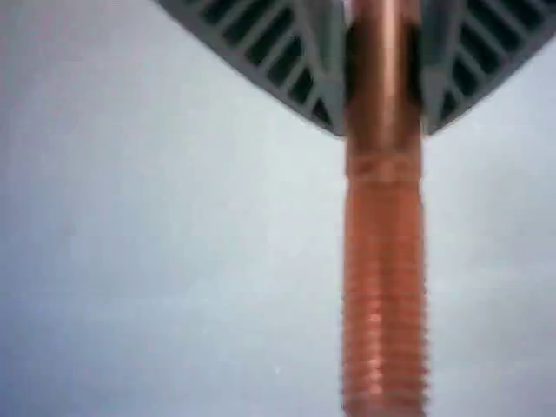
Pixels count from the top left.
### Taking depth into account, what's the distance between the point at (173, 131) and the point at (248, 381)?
About 13.2 cm.

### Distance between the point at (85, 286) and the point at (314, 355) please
About 11.7 cm.

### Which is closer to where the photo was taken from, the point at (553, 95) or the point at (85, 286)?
The point at (553, 95).

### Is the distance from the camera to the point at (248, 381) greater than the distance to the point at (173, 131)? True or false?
True.

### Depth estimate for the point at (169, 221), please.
About 17.6 cm.

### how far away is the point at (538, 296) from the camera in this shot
About 17.4 cm.

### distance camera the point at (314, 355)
About 19.5 cm.

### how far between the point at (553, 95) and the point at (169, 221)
About 16.1 cm.

